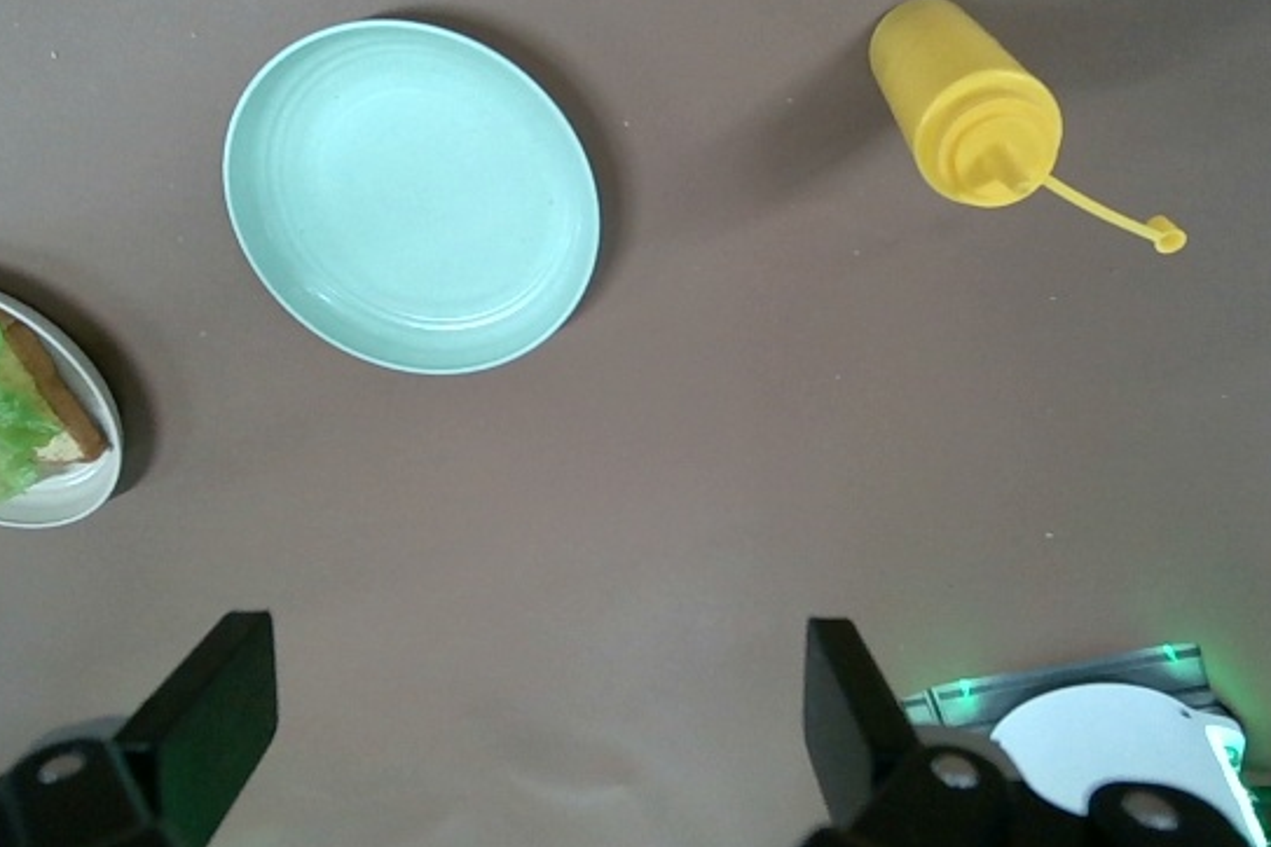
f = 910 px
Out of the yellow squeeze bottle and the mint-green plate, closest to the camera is the yellow squeeze bottle.
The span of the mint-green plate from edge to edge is 201 mm.
